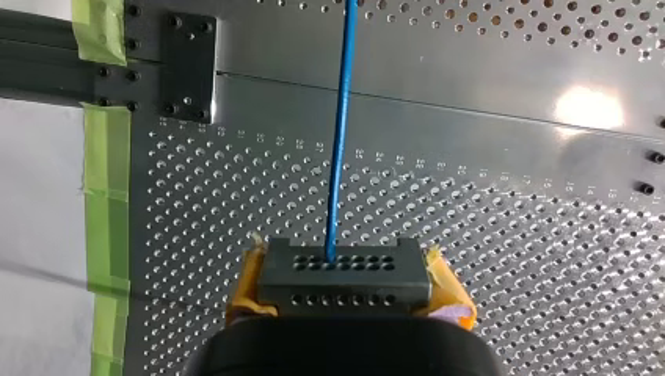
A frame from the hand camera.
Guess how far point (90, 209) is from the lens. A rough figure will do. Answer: 20 inches.
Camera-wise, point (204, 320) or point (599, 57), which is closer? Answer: Point (599, 57).
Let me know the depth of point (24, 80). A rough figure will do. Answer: 19 inches.
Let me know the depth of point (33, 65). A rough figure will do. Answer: 19 inches.
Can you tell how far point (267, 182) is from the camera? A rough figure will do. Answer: 19 inches.
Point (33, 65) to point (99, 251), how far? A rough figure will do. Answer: 8 inches.
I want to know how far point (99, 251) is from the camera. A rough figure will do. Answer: 21 inches.
